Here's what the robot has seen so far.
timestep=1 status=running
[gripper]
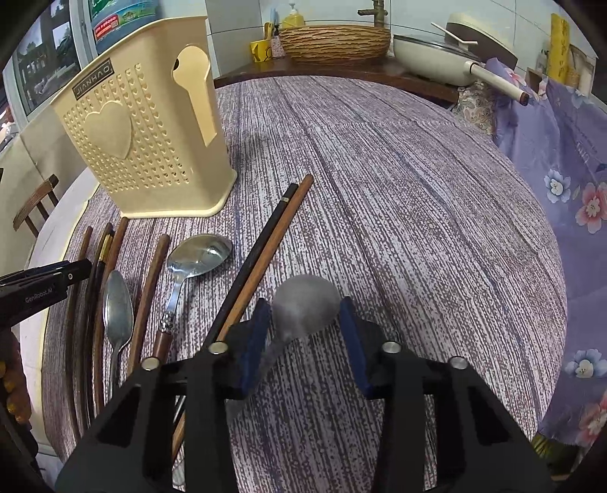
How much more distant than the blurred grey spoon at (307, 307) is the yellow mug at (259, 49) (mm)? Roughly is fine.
592 mm.
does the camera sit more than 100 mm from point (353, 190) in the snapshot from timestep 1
Yes.
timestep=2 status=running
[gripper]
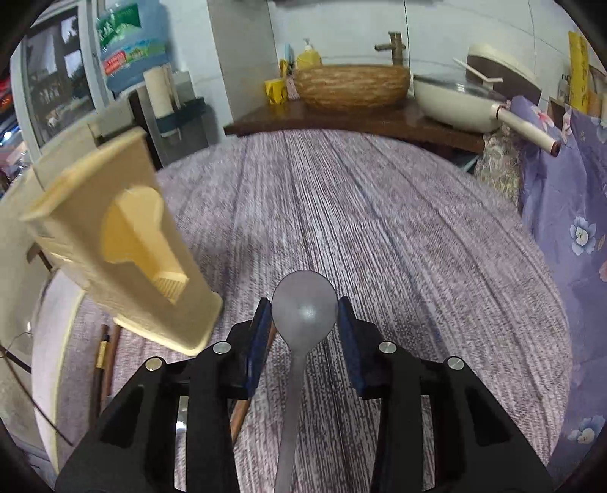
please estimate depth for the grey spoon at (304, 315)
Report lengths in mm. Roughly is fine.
118 mm.
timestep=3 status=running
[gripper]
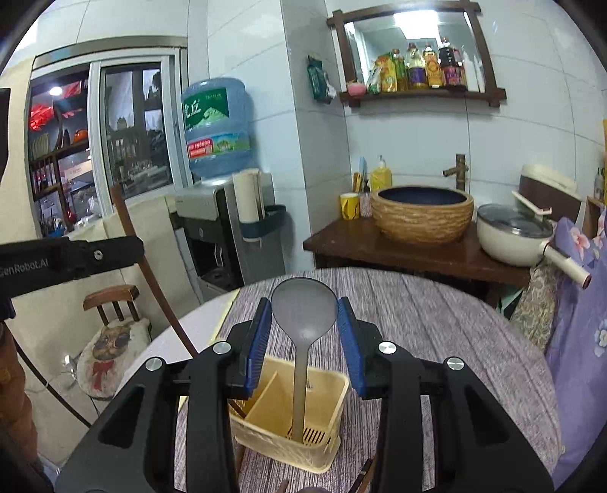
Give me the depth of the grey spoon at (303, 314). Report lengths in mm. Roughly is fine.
116 mm.
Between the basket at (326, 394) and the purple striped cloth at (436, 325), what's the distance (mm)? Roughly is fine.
304 mm.
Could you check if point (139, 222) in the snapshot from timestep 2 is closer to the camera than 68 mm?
No.
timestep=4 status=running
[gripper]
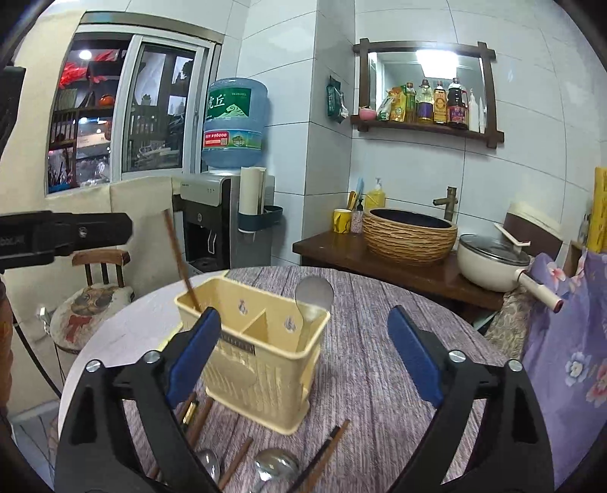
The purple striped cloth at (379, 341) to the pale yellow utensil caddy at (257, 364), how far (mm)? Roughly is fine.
287 mm.
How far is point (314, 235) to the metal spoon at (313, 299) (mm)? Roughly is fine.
837 mm.
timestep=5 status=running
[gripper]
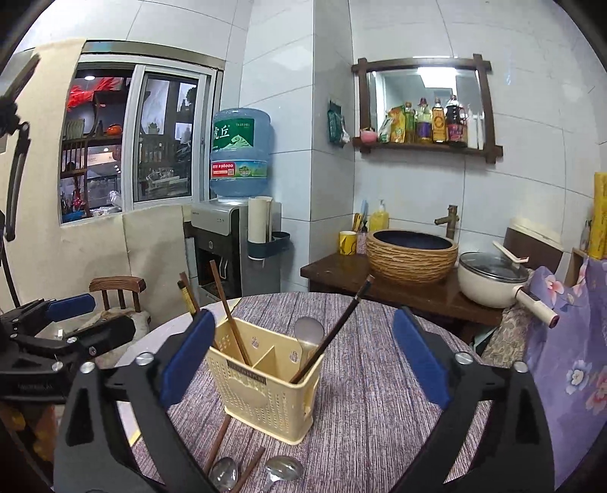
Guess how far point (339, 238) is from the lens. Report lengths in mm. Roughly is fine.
1173 mm.
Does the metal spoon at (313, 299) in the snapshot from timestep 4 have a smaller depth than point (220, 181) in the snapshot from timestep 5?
Yes.
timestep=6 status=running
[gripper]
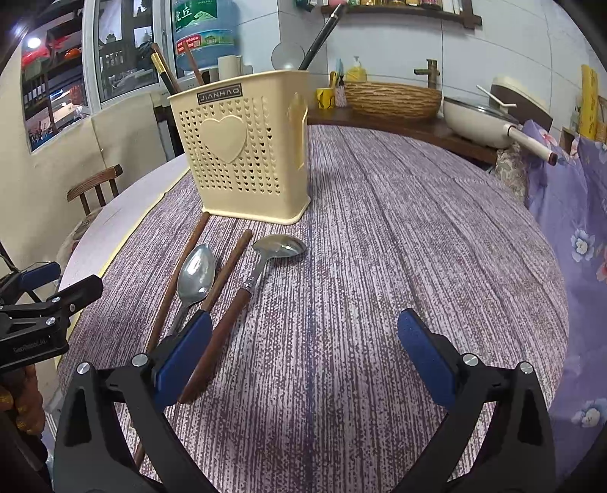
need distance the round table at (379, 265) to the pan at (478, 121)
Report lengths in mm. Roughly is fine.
636 mm.
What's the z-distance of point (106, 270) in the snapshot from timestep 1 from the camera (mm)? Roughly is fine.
152 mm.
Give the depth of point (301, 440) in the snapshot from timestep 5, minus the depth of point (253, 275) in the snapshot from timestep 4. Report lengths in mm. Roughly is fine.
-362 mm.
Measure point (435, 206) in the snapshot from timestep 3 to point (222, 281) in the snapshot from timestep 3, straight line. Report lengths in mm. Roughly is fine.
863 mm.
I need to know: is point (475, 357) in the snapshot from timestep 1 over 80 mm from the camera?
Yes.
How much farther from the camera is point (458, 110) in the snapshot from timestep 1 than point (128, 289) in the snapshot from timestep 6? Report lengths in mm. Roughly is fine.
290 mm.
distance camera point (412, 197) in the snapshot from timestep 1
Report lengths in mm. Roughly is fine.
181 mm.
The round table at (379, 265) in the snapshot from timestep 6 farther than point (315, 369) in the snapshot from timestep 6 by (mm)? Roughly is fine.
65 mm.
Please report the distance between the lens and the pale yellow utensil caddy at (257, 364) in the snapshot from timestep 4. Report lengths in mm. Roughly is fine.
174 mm.
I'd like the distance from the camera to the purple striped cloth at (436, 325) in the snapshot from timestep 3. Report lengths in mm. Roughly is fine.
377 mm.
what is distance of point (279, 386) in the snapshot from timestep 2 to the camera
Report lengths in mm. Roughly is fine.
140 mm.
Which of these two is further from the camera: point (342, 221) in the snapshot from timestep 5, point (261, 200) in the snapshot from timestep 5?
Point (342, 221) in the snapshot from timestep 5.
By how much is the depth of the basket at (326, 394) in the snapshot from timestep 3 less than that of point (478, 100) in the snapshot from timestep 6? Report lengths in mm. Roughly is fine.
507 mm.
